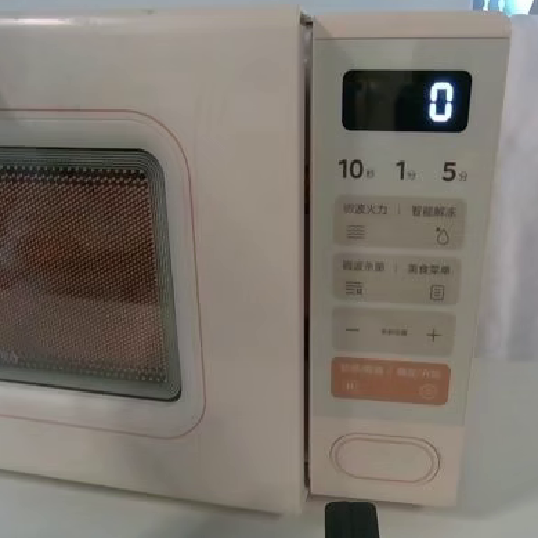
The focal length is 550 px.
Before the grasp: does the display fit within a 6 centimetres grip aperture? Answer yes or no. -> yes
Could you estimate how far the orange key is from the camera, in cm? A rough figure will do. -> about 27 centimetres
Measure longest side of the orange key. Report lengths in cm. A rough figure will do. -> about 6 centimetres
Depth comparison between the button and the display: which is farther? -> the button
